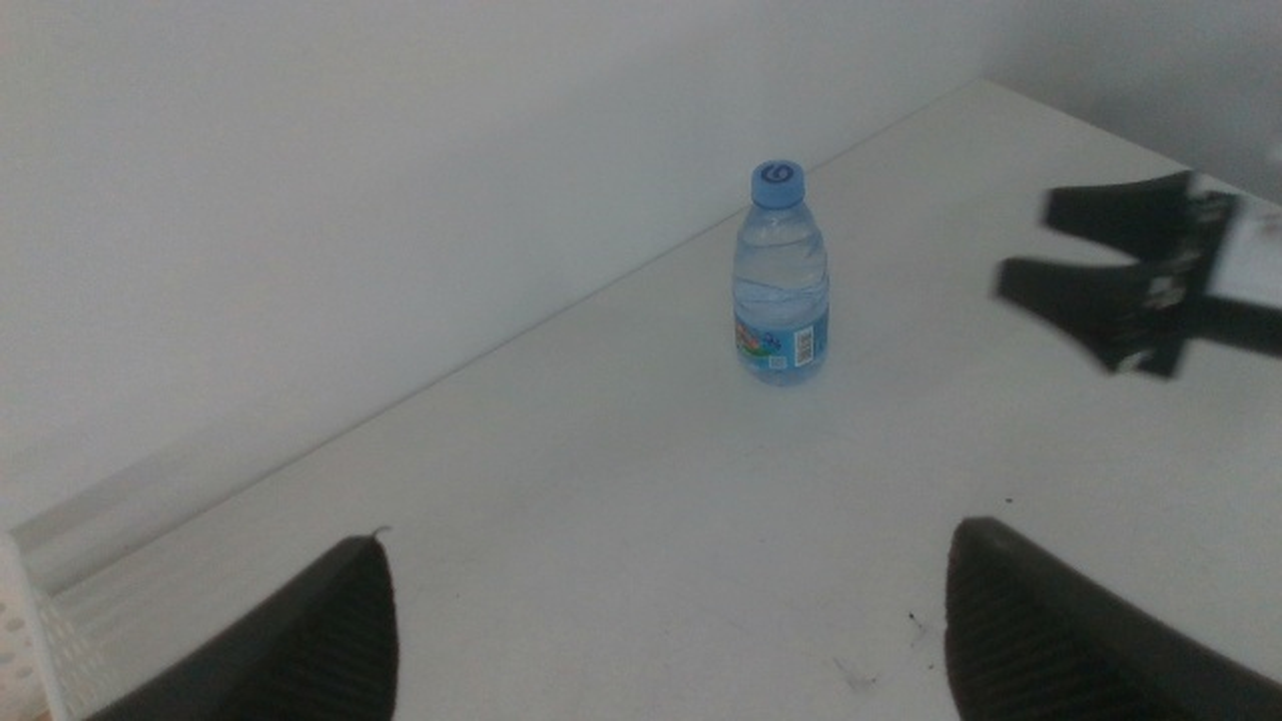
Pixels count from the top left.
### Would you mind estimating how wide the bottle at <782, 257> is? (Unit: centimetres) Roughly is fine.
6 centimetres

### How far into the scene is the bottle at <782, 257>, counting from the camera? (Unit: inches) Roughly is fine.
22 inches

